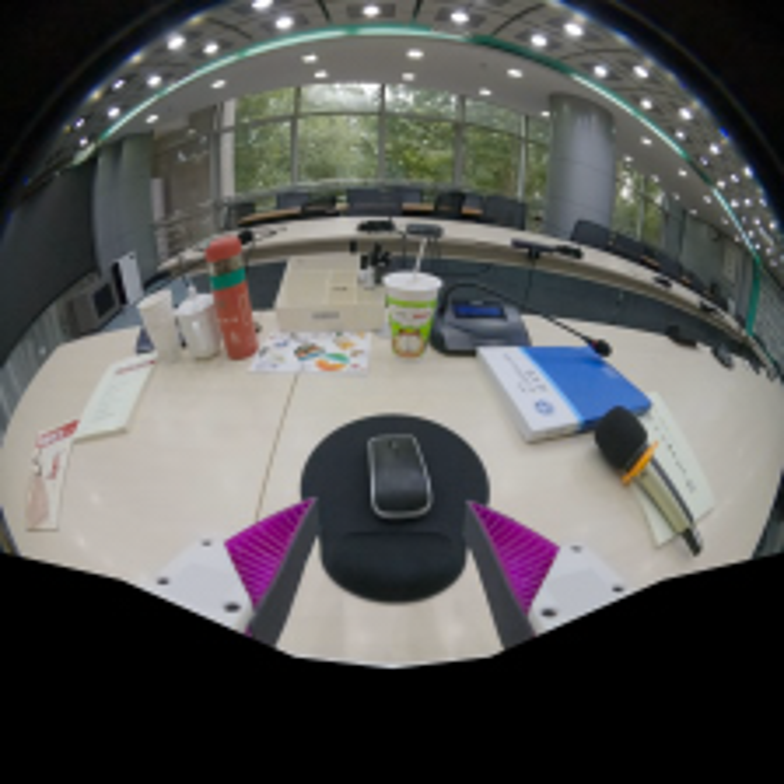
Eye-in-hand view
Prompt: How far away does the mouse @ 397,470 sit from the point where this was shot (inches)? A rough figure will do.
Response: 12 inches.

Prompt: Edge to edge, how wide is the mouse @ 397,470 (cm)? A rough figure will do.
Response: 5 centimetres.

